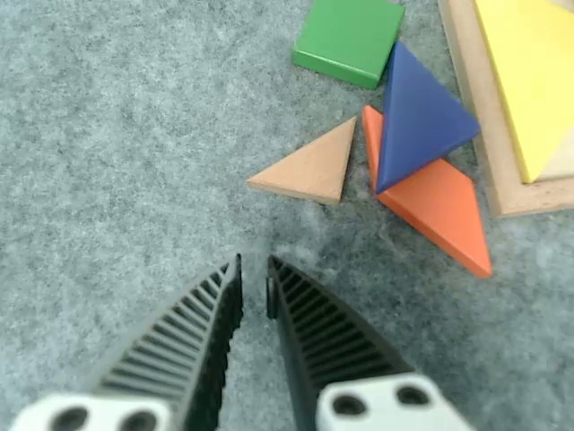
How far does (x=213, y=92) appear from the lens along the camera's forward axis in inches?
6.63

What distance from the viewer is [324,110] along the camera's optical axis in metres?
0.163

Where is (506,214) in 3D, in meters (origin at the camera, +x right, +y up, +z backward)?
(0.078, 0.001, -0.145)

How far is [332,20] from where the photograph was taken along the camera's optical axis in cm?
15.9

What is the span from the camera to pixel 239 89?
0.551ft

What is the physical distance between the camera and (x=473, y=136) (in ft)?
0.475

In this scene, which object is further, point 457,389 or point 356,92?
point 356,92

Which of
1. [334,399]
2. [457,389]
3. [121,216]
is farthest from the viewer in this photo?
[121,216]

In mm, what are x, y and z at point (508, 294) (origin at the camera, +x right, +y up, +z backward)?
(79, -27, -144)

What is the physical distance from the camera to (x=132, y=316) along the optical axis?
15.1cm

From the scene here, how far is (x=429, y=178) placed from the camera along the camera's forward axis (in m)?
0.145

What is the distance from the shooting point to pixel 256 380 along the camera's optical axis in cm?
14.2

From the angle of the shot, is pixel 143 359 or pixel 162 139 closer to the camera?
pixel 143 359

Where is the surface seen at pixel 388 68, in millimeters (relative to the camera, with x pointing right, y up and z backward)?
(41, 60, -163)

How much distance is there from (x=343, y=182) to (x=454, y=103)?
0.050 meters

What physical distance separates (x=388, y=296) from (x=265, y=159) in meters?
0.070

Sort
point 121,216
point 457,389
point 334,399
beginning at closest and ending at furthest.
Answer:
point 334,399
point 457,389
point 121,216

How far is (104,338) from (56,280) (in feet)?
0.099

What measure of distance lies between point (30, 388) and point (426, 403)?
143 millimetres

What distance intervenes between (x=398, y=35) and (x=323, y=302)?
12.1cm

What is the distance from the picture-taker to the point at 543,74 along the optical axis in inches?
5.98

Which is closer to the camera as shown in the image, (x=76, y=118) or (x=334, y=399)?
(x=334, y=399)
